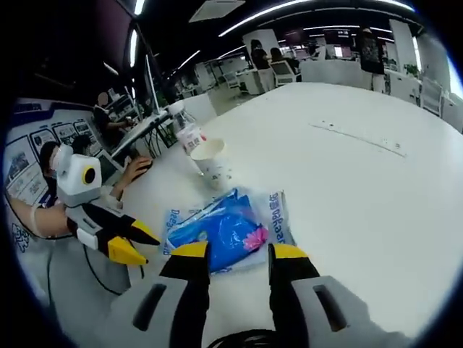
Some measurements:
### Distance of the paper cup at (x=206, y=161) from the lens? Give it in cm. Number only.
24.3

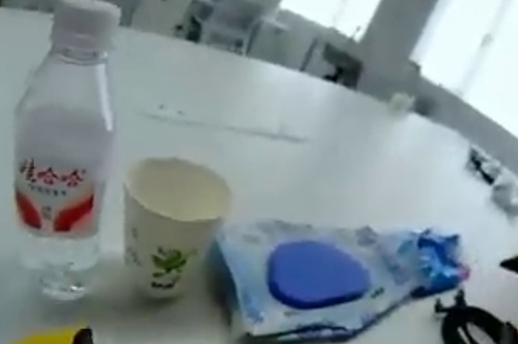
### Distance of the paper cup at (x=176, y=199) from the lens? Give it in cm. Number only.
24.5

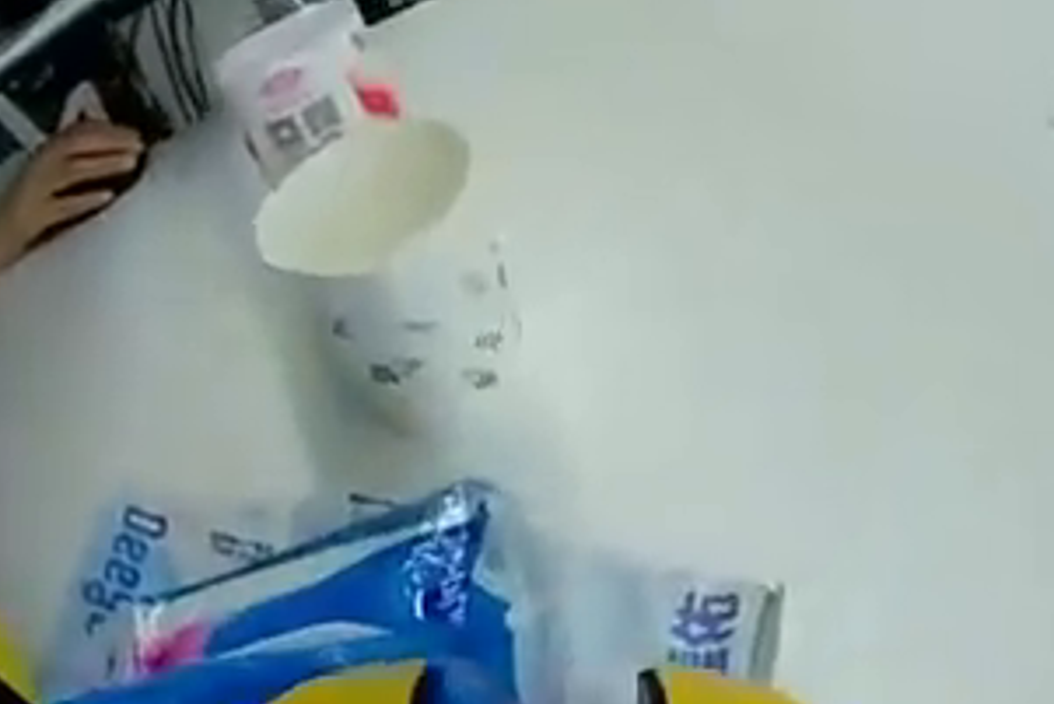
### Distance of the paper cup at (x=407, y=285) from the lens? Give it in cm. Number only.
18.0

